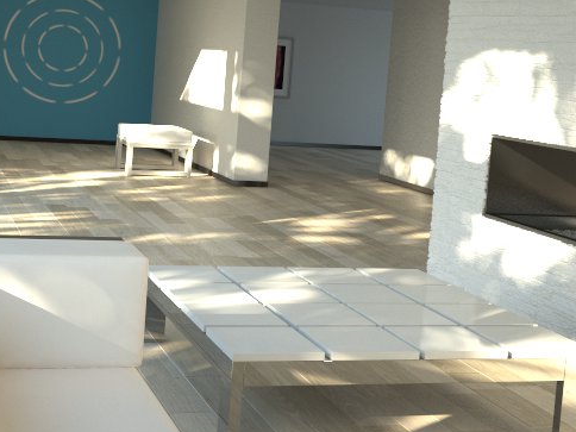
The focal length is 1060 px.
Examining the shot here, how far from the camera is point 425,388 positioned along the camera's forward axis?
402 cm

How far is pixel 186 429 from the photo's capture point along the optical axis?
335 cm

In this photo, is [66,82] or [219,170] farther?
[66,82]

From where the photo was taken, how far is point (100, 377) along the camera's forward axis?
101 inches

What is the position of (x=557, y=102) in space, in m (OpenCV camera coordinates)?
(1.17, -0.50, 4.71)

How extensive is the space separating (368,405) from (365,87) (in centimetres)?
1129

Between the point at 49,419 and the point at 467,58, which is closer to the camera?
the point at 49,419

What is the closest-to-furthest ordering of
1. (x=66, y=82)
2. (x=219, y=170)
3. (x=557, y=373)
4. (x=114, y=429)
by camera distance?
(x=114, y=429)
(x=557, y=373)
(x=219, y=170)
(x=66, y=82)

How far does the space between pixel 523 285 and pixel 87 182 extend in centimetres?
492

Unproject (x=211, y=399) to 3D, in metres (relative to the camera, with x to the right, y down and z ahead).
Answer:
(-0.26, 0.62, 3.66)

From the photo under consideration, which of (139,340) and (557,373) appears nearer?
(139,340)

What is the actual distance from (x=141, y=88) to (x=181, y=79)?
135 centimetres

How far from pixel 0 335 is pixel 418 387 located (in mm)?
1918

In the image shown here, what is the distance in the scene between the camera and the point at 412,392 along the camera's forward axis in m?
3.96

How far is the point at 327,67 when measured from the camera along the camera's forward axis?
1452 centimetres

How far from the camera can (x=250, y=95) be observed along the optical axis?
31.0 feet

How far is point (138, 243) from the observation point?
20.9 ft

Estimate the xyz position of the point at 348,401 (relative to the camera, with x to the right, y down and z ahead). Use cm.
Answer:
(20, 64, 378)

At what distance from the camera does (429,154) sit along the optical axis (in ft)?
33.3

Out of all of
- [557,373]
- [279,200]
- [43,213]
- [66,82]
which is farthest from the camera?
[66,82]

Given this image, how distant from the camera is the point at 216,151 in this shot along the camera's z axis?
33.1 ft

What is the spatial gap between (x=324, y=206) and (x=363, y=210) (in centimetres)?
32

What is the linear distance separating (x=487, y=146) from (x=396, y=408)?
1.89 m
